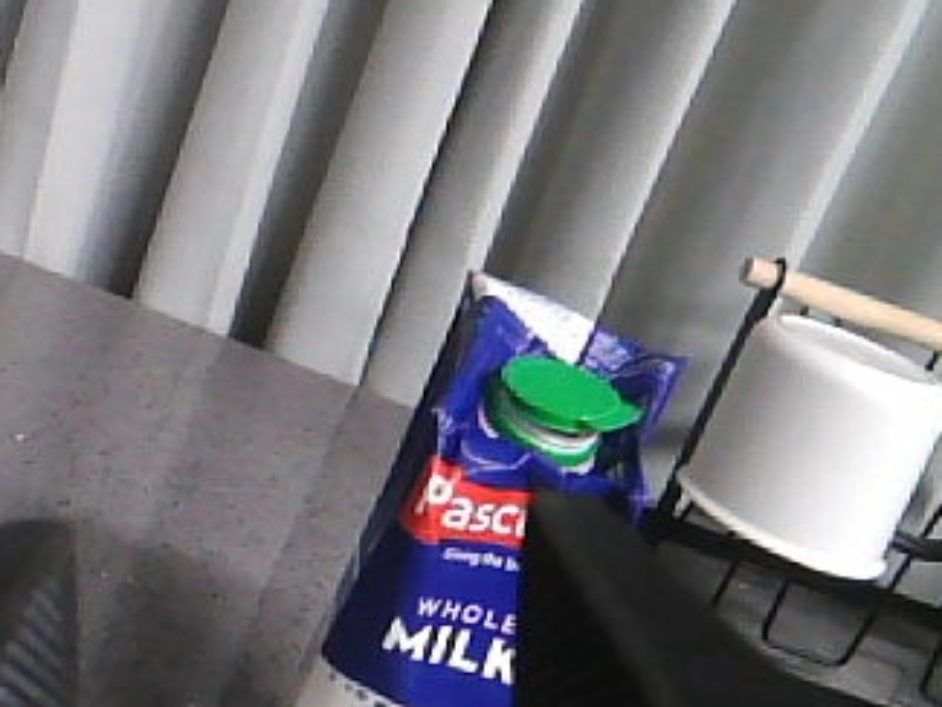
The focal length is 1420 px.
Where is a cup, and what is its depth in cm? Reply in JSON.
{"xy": [827, 424], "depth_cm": 59.9}
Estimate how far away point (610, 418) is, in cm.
35.0
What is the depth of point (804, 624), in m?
0.718
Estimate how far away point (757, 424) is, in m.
0.618
